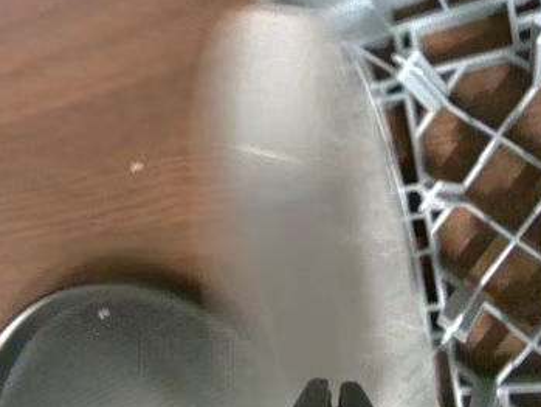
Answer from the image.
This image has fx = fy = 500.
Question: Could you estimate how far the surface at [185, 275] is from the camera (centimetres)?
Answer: 36.8

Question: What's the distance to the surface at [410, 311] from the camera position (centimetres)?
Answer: 26.6

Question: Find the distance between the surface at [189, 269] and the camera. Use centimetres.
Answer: 36.6

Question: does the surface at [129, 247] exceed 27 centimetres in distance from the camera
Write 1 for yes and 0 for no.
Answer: 1

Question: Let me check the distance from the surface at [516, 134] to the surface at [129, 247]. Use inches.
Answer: 11.1

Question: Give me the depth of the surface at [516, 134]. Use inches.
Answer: 10.0

